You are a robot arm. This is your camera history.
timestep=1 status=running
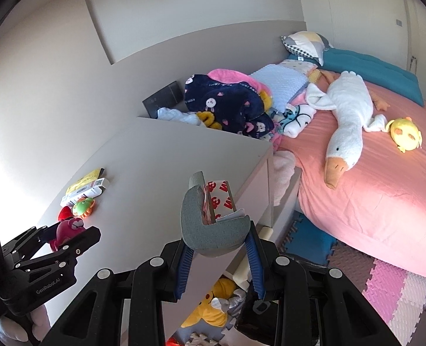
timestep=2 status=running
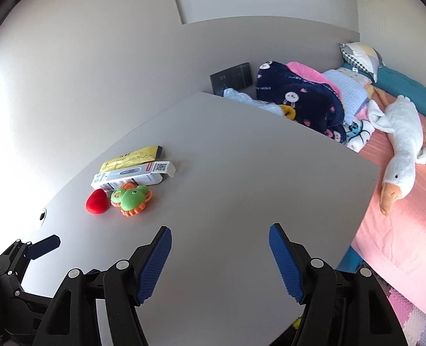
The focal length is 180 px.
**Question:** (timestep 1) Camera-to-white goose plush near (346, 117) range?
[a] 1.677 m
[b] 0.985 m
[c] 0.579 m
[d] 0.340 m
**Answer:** c

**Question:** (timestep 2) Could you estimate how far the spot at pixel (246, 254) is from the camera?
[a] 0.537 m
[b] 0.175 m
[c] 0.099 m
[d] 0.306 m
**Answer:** b

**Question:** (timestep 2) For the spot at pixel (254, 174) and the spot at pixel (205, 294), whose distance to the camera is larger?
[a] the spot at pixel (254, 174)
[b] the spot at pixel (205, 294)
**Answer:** a

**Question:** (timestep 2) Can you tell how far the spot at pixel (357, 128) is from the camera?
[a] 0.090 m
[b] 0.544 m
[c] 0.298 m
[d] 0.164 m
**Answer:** b

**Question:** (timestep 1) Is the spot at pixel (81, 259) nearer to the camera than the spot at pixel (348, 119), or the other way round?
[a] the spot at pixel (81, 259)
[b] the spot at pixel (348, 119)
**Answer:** a

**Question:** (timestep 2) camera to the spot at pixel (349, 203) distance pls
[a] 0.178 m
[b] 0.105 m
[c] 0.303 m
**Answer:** a

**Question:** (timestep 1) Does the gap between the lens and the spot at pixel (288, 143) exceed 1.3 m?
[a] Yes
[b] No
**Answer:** b

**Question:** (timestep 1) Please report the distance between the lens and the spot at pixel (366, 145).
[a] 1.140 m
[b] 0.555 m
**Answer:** b

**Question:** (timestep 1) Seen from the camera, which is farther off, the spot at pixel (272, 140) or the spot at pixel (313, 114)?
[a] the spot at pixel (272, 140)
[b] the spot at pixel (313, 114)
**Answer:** b

